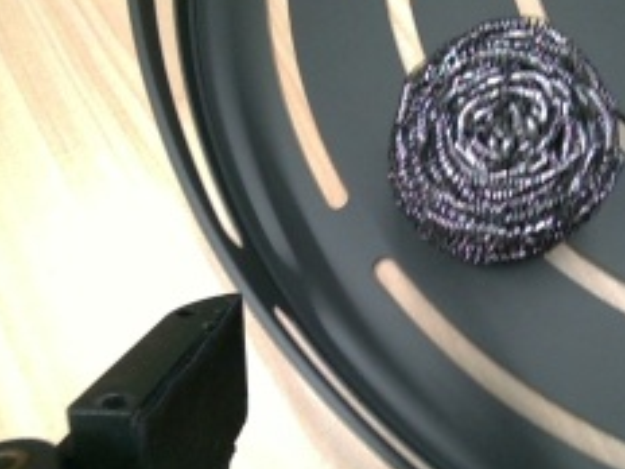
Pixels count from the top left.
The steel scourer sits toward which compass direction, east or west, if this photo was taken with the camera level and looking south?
west
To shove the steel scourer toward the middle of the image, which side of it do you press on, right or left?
right
